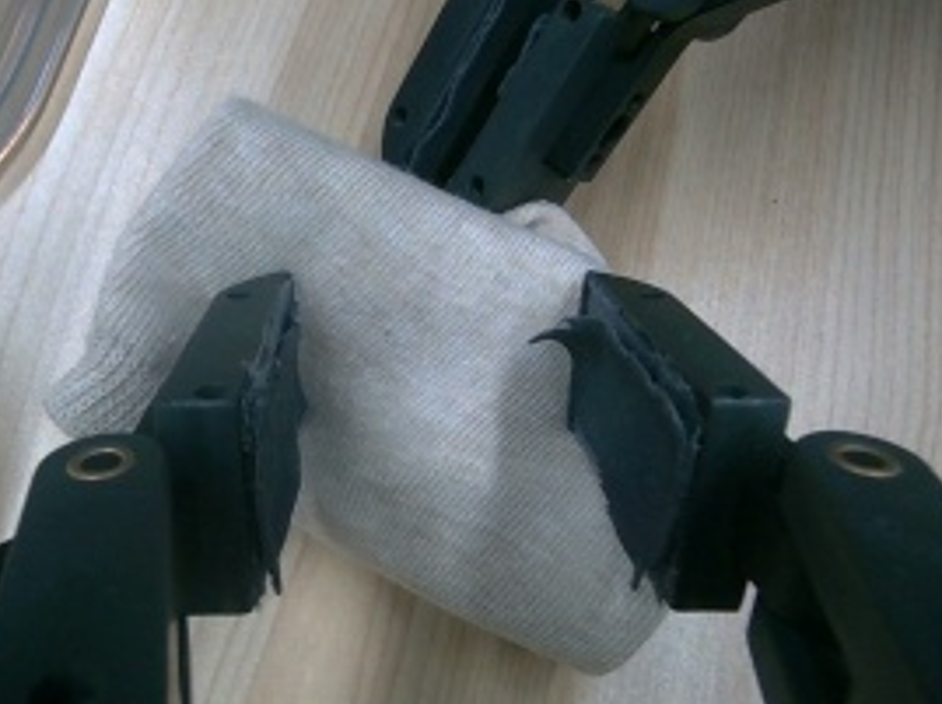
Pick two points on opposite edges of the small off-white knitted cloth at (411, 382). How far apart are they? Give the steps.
Actual size ≈ 5.3 cm
Endpoints: (335, 545), (490, 216)
Size in the image = √((490 - 335)² + (545 - 216)²) = 364 px
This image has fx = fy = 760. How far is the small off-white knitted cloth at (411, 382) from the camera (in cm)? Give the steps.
Depth = focal length · actual size / size in the image = 760 · 5.3 / 364 = 11.1 cm
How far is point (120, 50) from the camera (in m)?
0.149
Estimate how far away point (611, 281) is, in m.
0.094
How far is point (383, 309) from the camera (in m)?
0.105
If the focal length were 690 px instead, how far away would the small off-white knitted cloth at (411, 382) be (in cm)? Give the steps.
Depth = focal length · actual size / size in the image = 690 · 5.3 / 364 = 10.0 cm
